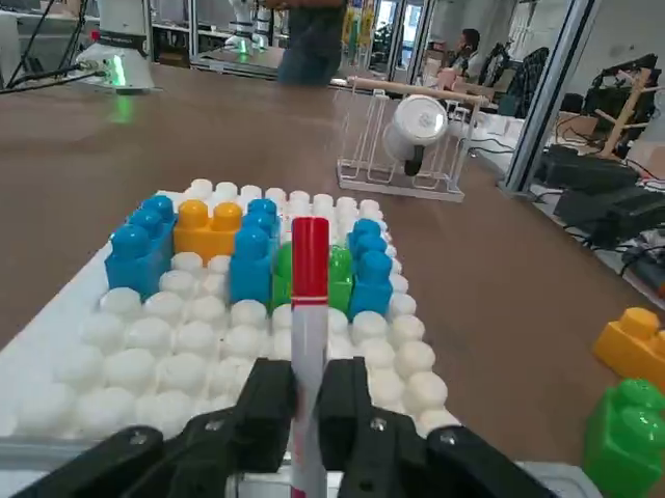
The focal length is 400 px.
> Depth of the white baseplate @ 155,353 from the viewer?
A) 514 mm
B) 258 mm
B) 258 mm
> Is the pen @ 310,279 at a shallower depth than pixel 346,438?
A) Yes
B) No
B) No
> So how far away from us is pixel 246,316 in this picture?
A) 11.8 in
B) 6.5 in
A) 11.8 in
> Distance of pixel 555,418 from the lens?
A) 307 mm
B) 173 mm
A) 307 mm
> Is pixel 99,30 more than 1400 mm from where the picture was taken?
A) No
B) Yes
A) No
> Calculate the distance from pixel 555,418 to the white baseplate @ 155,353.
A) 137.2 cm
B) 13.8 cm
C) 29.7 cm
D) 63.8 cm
C) 29.7 cm
